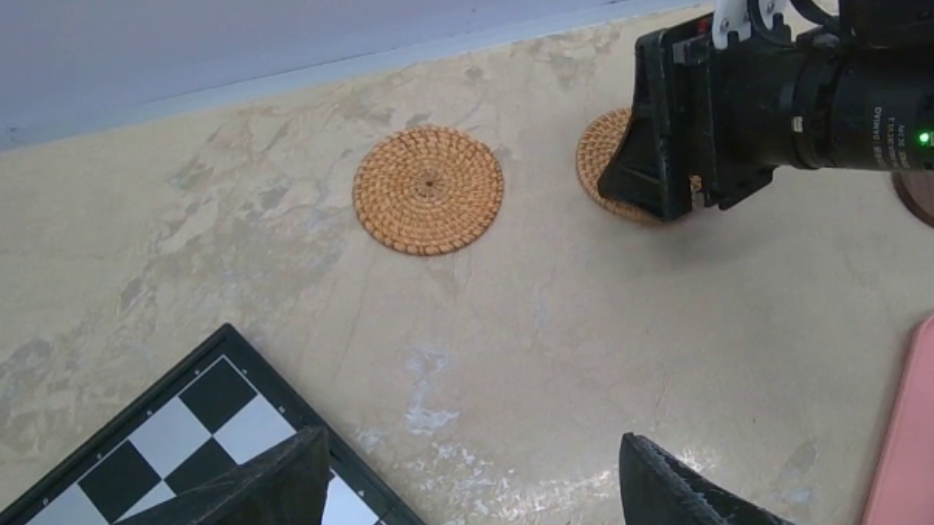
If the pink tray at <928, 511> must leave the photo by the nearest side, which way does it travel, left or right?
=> Right.
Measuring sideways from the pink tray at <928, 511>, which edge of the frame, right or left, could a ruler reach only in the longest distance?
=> Left.
